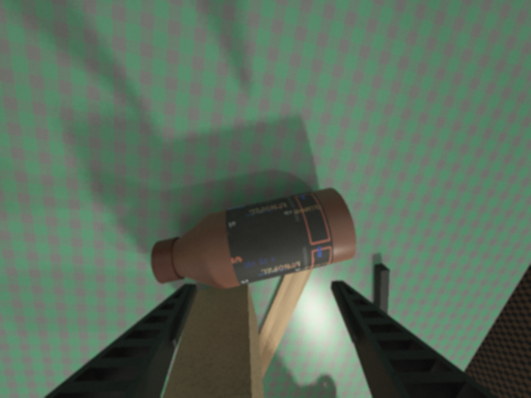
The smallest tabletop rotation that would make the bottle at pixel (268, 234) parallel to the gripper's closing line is 10°.
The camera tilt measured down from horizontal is 72°.
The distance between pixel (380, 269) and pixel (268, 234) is 14 cm.
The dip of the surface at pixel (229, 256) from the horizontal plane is 17°.
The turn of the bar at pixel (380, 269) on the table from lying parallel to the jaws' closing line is 82°.
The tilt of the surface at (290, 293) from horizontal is 0°.
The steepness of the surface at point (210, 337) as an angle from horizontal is 90°.
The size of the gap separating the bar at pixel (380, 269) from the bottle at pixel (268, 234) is 6 cm.
